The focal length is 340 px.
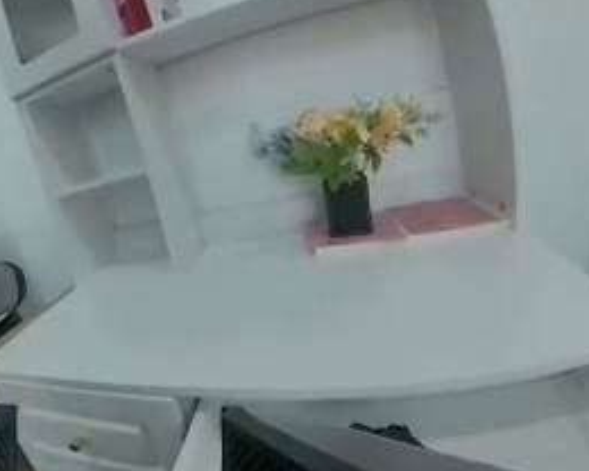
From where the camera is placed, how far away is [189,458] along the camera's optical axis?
1.123 ft

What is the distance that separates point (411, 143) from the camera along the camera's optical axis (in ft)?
2.166

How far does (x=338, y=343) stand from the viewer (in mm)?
459

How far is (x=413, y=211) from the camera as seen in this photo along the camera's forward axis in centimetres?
86.1

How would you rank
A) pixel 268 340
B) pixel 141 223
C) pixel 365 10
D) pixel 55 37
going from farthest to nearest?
pixel 141 223 > pixel 365 10 > pixel 55 37 > pixel 268 340

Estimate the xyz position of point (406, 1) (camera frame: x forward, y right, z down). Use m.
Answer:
(0.777, 0.302, -0.527)

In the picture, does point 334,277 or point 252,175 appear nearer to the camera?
point 334,277

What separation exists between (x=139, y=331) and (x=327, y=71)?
0.712 m

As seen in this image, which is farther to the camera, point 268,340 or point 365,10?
point 365,10

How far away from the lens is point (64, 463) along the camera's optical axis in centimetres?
46.0

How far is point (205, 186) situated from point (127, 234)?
0.920 ft

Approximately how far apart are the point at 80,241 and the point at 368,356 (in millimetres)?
704

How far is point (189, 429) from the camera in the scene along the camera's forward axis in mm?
381

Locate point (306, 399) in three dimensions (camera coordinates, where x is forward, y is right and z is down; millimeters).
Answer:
(383, 23, 180)

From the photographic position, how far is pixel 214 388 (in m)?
0.387

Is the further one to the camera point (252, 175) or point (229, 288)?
point (252, 175)

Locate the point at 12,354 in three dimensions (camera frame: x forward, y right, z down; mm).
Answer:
(445, -475, 225)

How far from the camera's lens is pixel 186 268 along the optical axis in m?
0.756

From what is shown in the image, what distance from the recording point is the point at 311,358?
1.423ft

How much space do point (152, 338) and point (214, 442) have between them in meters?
0.185

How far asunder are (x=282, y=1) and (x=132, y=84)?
13.49 inches

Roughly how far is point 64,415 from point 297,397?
36.8cm

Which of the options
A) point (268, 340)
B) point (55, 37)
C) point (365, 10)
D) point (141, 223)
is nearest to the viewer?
point (268, 340)
